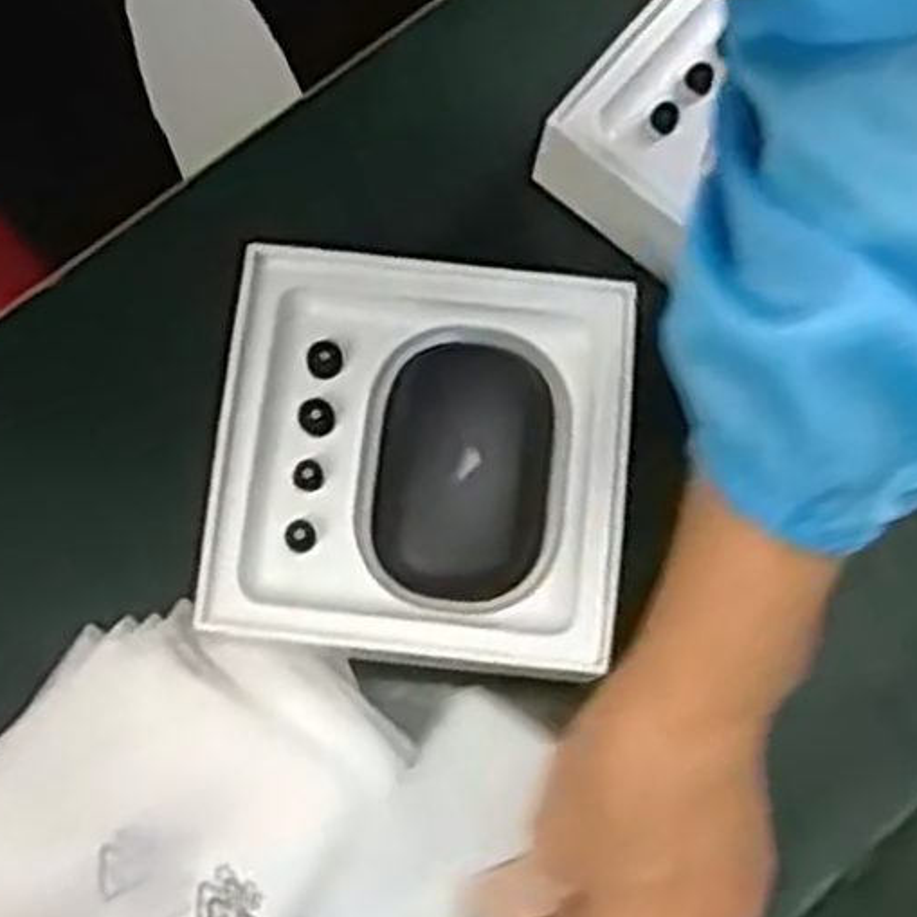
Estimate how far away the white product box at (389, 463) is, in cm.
45.4
